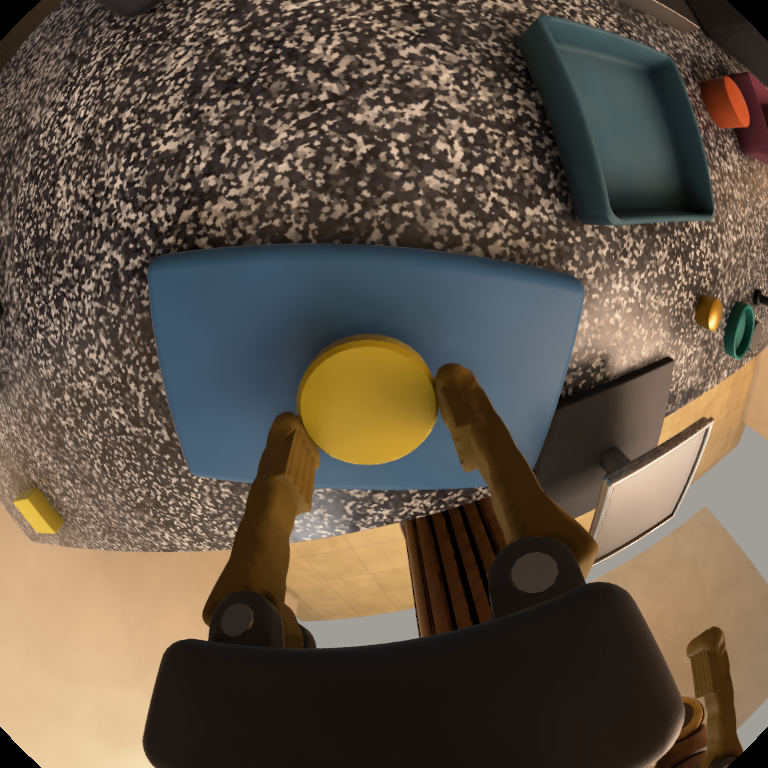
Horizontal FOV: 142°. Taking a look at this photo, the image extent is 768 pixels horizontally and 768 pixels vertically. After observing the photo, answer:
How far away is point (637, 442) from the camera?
225 millimetres

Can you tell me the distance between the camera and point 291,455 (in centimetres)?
11.0

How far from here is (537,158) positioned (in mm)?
135

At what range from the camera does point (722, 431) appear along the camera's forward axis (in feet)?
5.404

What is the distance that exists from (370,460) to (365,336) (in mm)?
56

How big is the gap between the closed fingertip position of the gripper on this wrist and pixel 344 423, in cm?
1.4

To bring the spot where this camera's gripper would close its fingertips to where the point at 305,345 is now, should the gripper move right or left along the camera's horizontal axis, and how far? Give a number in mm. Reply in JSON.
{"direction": "left", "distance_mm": 34}

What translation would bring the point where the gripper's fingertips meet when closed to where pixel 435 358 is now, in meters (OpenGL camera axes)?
(0.031, 0.028, -0.020)

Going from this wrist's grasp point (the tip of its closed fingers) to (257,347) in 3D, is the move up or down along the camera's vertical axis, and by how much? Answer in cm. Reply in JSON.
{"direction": "up", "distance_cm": 3.4}

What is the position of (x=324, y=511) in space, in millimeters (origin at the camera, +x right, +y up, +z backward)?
(-49, -105, -239)

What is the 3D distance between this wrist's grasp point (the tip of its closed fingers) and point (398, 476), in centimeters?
6.9

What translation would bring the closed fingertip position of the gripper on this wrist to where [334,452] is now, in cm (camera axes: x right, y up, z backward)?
(-1.7, -1.5, 0.1)

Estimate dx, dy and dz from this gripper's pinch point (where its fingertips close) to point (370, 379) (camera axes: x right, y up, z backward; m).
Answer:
(-0.001, 0.017, 0.015)

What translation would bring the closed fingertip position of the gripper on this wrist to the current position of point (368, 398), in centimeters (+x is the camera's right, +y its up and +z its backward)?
(-0.2, 0.9, 1.1)

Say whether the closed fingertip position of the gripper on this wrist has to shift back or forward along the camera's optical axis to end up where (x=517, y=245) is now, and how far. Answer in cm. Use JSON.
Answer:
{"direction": "forward", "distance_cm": 2.5}

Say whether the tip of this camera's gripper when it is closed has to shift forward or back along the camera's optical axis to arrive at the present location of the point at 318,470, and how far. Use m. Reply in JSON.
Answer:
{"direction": "forward", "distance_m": 0.047}

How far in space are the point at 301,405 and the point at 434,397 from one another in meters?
0.054

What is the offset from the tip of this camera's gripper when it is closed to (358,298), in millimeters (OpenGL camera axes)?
(-7, 55, -5)

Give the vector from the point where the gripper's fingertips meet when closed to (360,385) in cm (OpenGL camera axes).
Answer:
(-0.5, 1.5, 1.4)

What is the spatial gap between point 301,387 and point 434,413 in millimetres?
56
